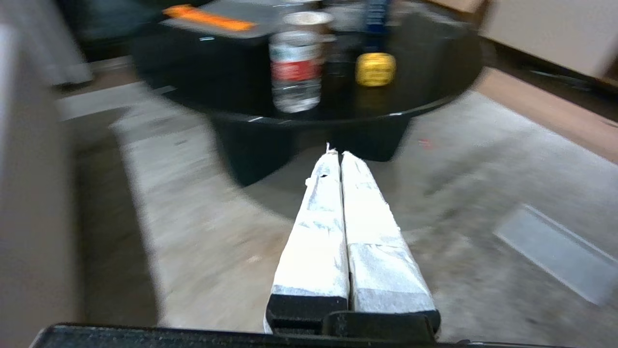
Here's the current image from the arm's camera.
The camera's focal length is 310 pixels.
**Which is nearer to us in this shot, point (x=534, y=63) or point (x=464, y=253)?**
Point (x=464, y=253)

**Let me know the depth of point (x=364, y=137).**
106.1 centimeters

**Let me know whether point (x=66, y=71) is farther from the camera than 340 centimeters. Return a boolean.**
False

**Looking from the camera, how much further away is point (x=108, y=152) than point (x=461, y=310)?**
42.3 centimeters

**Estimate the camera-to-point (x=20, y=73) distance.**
77.7 centimeters

